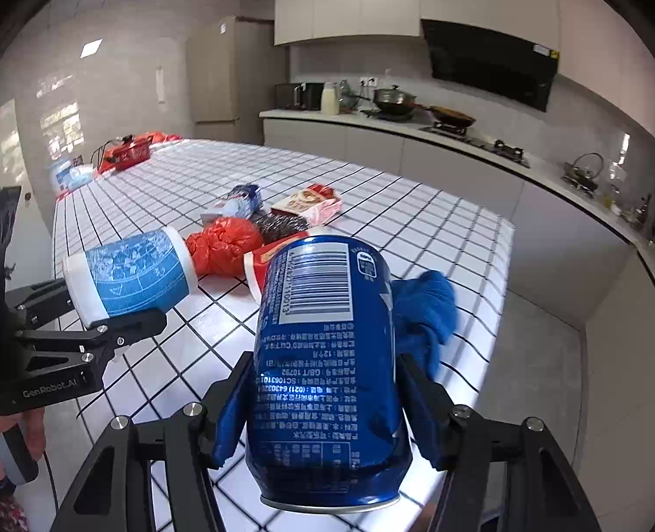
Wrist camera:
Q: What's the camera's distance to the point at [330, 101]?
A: Roughly 169.4cm from the viewpoint.
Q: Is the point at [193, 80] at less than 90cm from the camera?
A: no
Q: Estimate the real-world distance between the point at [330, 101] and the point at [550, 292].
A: Close to 201.4cm.
